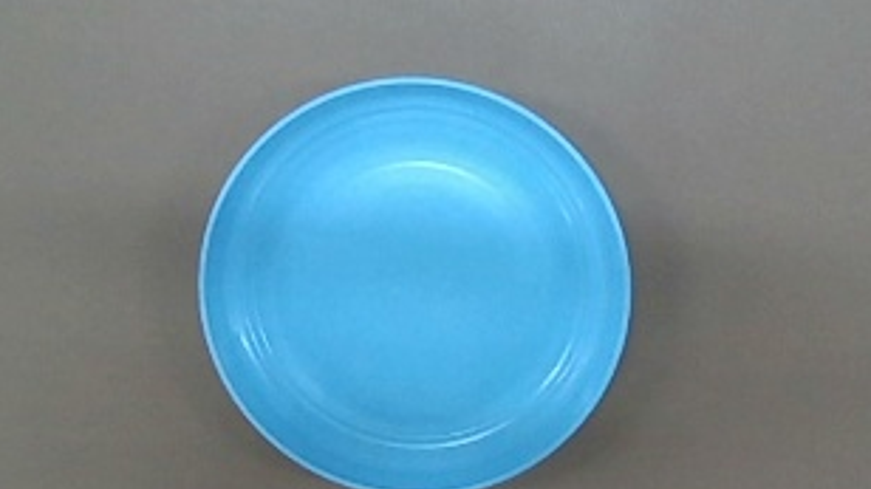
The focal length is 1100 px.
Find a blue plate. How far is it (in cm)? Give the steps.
Pixel: (411, 252)
Opposite edges: (202, 288), (629, 288)
Size in pixels = 629 - 202 = 427 px
Physical size ≈ 19.6 cm
Distance = focal length * physical size / size in pixels = 1100 * 19.6 / 427 = 50.5 cm
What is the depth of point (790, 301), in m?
0.53
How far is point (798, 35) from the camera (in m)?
0.50
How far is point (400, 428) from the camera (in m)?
0.54
